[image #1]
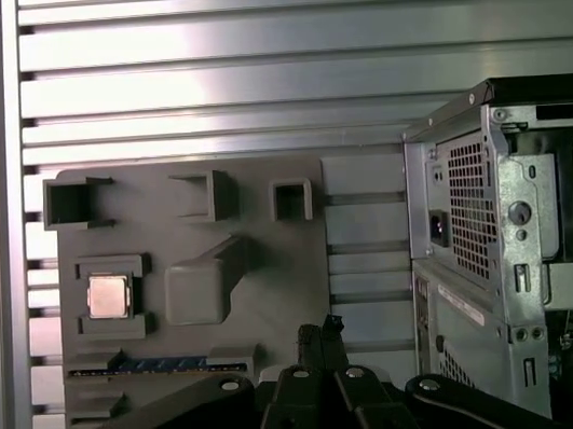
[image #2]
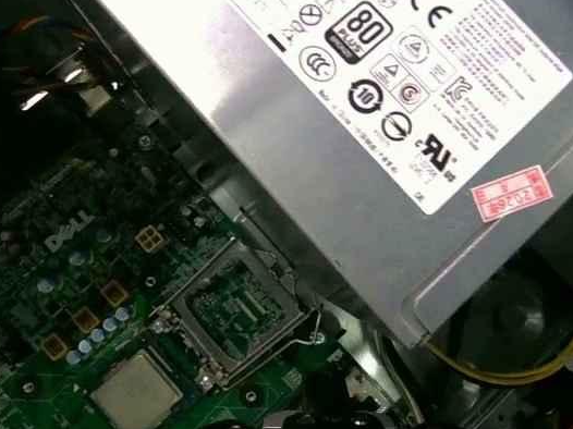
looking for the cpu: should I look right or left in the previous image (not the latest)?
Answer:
left
